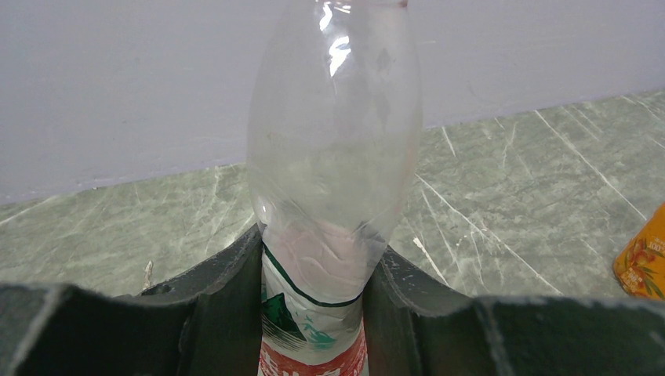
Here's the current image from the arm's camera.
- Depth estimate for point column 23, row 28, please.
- The camera sees point column 23, row 28 at a depth of 26.1cm.
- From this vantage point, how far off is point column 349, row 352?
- Point column 349, row 352 appears at a camera distance of 12.7cm.
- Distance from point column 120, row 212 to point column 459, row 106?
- The direct distance between point column 459, row 106 and point column 120, row 212 works out to 40.4cm.
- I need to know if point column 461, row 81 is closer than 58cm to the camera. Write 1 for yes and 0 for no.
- 1
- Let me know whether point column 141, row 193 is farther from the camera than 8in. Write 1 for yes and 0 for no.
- 1
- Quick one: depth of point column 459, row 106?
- The z-distance from the camera to point column 459, row 106 is 43.4cm.
